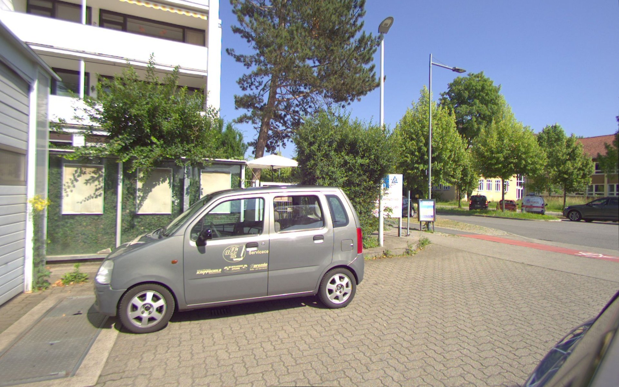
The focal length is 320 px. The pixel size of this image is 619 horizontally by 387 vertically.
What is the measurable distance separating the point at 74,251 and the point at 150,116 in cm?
270

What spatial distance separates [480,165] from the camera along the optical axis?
24.7 metres

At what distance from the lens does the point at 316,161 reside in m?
7.04

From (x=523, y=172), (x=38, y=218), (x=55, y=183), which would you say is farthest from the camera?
(x=523, y=172)

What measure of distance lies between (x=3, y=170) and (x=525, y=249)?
12127 millimetres

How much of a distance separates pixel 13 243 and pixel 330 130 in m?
5.73

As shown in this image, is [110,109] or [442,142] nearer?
[110,109]

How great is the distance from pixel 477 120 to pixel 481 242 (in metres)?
43.9

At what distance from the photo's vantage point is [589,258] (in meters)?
8.04

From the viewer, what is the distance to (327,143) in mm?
7149

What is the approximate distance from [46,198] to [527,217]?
25.4m

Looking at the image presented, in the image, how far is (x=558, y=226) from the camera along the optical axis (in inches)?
691

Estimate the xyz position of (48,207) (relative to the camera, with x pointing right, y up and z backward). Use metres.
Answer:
(-4.50, -0.30, -5.62)

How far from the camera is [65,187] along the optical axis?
18.6 feet

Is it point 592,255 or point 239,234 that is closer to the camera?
point 239,234

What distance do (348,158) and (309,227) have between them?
343 cm

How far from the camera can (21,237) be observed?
458 cm

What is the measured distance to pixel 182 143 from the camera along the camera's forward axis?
243 inches

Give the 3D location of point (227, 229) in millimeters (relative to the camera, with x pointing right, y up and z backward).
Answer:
(-1274, -622, -5211)

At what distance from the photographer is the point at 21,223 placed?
15.1ft

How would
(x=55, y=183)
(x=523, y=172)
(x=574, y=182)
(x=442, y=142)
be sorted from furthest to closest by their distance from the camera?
(x=574, y=182), (x=523, y=172), (x=442, y=142), (x=55, y=183)

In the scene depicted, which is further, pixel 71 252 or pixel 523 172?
pixel 523 172

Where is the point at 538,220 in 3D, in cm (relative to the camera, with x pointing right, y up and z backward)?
(1527, -190, -2092)
